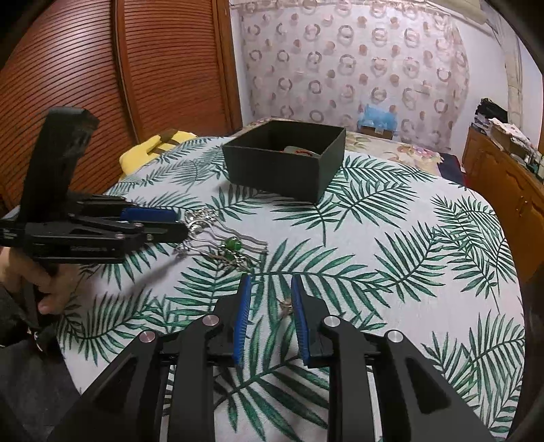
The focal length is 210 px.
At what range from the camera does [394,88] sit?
1.35 meters

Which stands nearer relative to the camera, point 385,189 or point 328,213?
point 328,213

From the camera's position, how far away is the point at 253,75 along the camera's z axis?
1.83 m

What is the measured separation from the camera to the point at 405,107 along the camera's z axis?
1407mm

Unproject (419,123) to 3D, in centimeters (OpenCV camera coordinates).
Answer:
(139.4, -99.4, 141.1)

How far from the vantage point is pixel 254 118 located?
7.180 ft

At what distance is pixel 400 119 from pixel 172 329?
7.195ft

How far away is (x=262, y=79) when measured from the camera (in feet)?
5.97

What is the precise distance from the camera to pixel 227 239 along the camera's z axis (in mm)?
199

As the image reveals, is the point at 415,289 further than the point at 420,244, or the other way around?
the point at 420,244

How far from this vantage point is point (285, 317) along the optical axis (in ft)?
0.46

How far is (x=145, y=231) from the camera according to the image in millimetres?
141

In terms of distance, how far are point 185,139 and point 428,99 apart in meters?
2.02

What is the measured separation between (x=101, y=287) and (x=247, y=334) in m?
0.17

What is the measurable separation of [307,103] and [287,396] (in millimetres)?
2251

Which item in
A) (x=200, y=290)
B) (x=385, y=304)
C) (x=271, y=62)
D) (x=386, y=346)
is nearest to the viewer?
(x=386, y=346)

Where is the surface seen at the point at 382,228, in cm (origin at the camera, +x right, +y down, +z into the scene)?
(11.4, -0.1, 19.3)

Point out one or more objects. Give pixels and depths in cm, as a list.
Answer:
- yellow plush toy (150, 150): 63.5 cm
- box (284, 158): 21.0 cm
- slatted wooden wardrobe (119, 85): 57.1 cm
